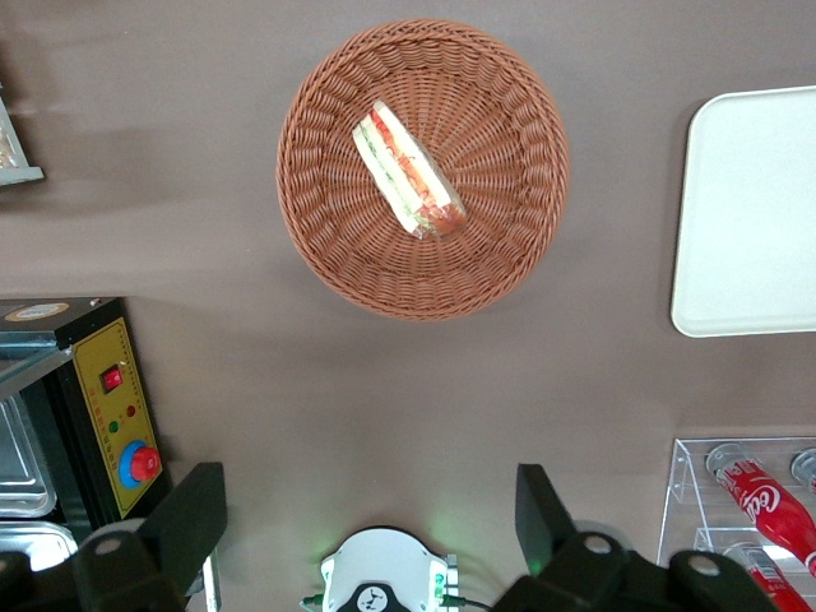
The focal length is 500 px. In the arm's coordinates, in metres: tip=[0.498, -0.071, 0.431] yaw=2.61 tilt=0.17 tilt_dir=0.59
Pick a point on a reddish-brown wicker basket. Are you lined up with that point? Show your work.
Reddish-brown wicker basket: pixel (460, 89)
Spot straight below the gripper: (424, 243)
Gap right in the picture ≈ 0.038 m
Gap up in the picture ≈ 0.159 m
Picture right, in the arm's axes = (cos(yaw), sin(yaw)) = (cos(2.61), sin(2.61)) = (-0.862, 0.507)
Picture up, in the arm's axes = (-sin(yaw), cos(yaw)) = (-0.507, -0.862)
Move = gap right × picture right + gap up × picture up = 0.038 × (-0.862, 0.507) + 0.159 × (-0.507, -0.862) = (-0.113, -0.118) m
Target = tip + move = (0.498, -0.071) + (-0.113, -0.118) = (0.385, -0.189) m
Length of the move = √((-0.113)² + (-0.118)²) = 0.163 m
Lined up (within 0.02 m)? 0.163 ≥ 0.02, so no
